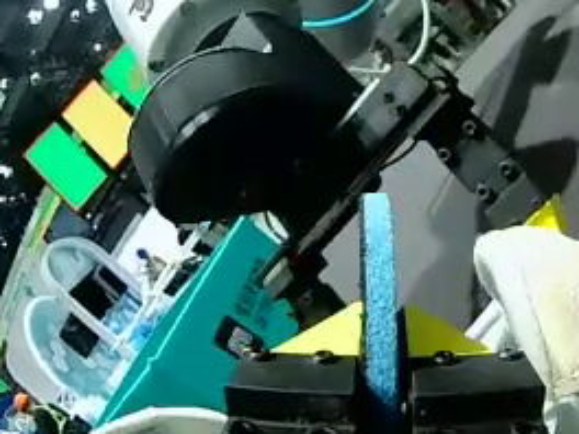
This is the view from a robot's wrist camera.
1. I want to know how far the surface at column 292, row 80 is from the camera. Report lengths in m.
0.16 metres
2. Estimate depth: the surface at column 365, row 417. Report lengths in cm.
8 centimetres
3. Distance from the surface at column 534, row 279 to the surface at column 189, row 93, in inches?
5 inches
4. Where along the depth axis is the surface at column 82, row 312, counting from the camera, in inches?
210 inches
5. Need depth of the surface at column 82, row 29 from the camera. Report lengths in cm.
607 centimetres
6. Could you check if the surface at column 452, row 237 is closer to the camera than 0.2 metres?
No
